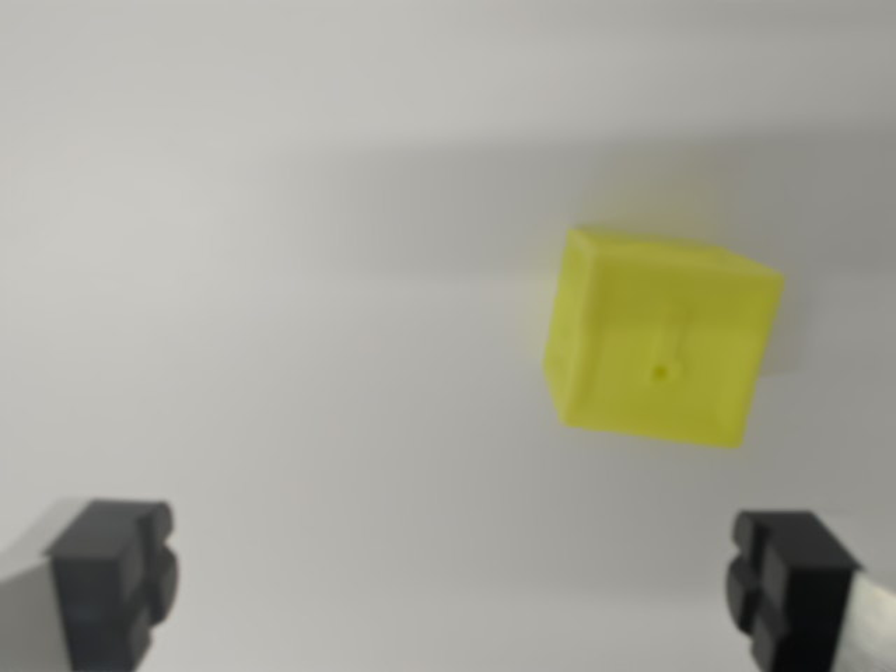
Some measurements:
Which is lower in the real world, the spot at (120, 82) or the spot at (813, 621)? spot at (120, 82)
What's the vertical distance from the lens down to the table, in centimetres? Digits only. 25.0
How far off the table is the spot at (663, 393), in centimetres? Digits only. 5.1
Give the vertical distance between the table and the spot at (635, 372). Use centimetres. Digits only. 5.2
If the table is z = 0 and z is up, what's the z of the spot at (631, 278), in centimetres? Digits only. 5.2
